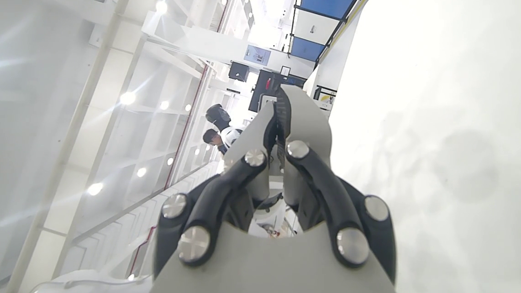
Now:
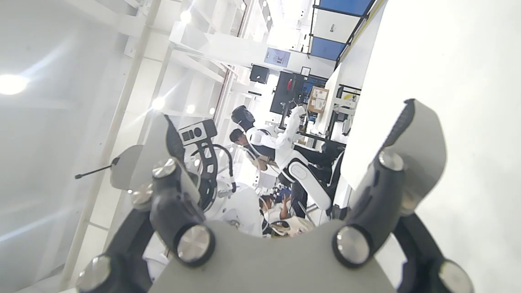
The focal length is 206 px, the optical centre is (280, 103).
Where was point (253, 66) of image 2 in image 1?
[232, 63]
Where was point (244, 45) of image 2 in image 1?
[224, 41]
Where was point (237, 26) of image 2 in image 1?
[217, 21]
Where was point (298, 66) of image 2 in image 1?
[278, 65]
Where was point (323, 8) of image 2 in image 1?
[304, 9]
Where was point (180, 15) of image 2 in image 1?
[155, 5]
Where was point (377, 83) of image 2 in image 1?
[352, 88]
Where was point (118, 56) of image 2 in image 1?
[82, 45]
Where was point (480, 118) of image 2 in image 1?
[454, 133]
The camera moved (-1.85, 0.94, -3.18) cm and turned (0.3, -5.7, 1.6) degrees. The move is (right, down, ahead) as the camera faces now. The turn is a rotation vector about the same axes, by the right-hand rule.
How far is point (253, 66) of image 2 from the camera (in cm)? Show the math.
Match in image 1: (232, 63)
Lens distortion: small
Corrected for the turn = (232, 63) rotated by (-0.3, 5.7, -1.6) degrees = (252, 66)
Disparity in x = 252 − 253 = -1 px, too small to triangulate
Estimated depth ≈ 616.9 cm
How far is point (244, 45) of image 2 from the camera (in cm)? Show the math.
Match in image 1: (224, 41)
Lens distortion: small
Corrected for the turn = (224, 41) rotated by (-0.3, 5.7, -1.6) degrees = (244, 45)
Disparity in x = 244 − 244 = 0 px, too small to triangulate
Estimated depth ≈ 623.0 cm
